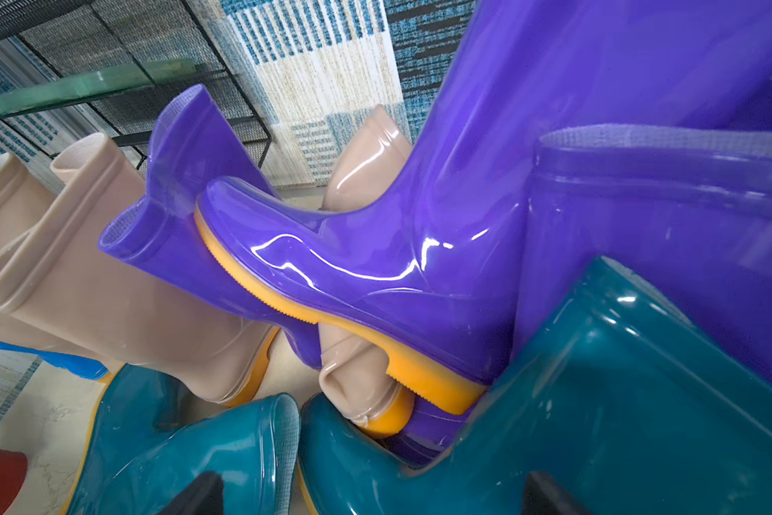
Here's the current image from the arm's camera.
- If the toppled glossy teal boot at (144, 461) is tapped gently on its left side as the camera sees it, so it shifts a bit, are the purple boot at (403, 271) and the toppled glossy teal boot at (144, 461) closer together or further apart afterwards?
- Closer together
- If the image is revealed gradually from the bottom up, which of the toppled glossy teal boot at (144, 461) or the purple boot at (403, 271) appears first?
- The toppled glossy teal boot
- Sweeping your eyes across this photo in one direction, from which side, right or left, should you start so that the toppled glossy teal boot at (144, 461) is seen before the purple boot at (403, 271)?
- Left
